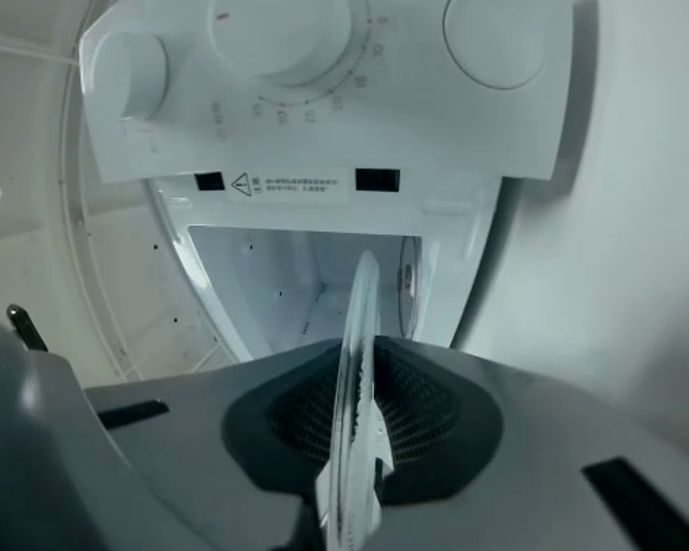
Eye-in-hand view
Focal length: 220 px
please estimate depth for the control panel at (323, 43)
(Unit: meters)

0.044 meters

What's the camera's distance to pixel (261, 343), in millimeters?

278 millimeters

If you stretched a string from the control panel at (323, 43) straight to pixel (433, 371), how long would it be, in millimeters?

118 millimeters

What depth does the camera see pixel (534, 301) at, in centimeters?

9.2 centimeters

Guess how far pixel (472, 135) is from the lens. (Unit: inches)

2.2 inches

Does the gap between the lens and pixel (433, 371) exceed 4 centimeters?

Yes

